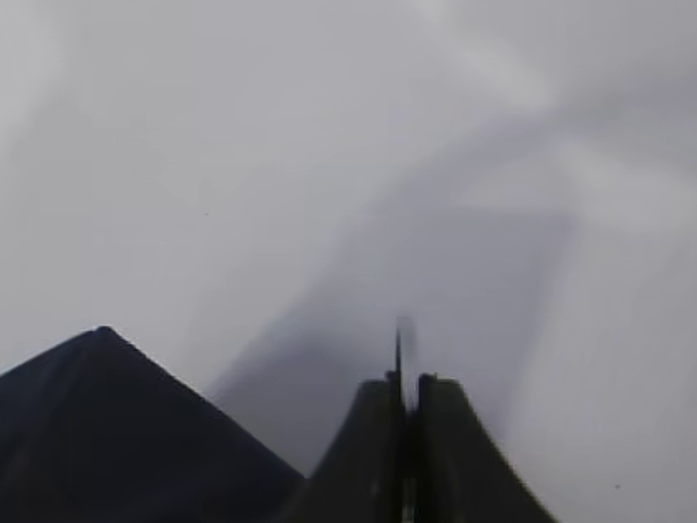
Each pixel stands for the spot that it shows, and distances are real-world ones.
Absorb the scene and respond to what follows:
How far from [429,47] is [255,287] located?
0.098m

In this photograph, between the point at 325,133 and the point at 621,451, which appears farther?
the point at 325,133

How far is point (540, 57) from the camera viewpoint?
0.250m

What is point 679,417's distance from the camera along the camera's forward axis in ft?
0.691

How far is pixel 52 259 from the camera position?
0.313 meters

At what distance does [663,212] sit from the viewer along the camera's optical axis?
0.736 feet

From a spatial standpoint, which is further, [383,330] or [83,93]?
[83,93]

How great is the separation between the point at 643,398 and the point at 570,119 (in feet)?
0.279

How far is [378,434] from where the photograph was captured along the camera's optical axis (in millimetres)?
98

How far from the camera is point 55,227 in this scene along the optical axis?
316 mm

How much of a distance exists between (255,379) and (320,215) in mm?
58

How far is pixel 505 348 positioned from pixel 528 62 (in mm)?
90

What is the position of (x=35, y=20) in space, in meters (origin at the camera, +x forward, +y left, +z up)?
(0.343, 0.126, 0.097)

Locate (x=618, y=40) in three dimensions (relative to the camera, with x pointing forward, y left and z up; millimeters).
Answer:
(242, -82, 67)

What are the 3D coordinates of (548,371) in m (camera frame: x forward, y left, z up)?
(0.228, -0.057, -0.031)

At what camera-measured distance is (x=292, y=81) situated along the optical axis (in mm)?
285

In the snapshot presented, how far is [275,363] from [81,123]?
128mm

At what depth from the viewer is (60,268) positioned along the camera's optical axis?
311 mm

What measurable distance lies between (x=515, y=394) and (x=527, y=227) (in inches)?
1.95

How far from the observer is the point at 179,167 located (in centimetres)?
29.7
